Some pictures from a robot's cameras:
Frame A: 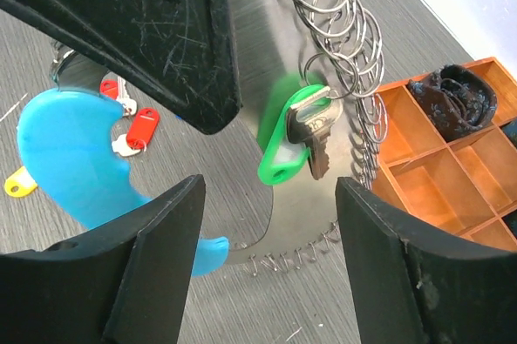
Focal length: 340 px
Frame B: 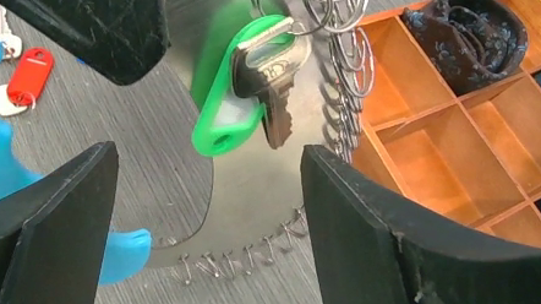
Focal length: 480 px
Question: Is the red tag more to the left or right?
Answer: left

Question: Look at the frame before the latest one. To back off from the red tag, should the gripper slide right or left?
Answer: right

